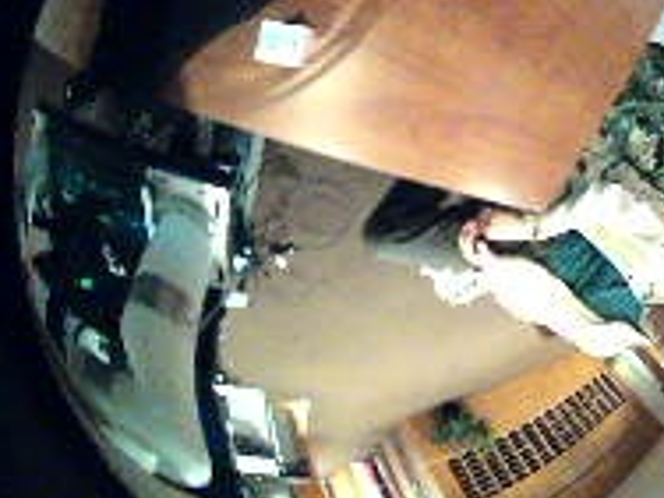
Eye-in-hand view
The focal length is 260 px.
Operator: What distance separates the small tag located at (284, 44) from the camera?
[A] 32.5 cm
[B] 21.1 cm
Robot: [B]
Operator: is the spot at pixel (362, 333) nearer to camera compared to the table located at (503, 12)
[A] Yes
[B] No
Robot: [B]
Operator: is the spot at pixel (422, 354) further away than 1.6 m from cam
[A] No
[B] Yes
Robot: [B]
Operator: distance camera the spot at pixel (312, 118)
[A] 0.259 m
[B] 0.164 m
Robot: [A]
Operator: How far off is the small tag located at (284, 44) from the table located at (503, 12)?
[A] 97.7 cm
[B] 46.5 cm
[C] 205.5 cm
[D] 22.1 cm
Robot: [D]
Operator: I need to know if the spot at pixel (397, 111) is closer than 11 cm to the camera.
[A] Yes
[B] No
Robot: [B]
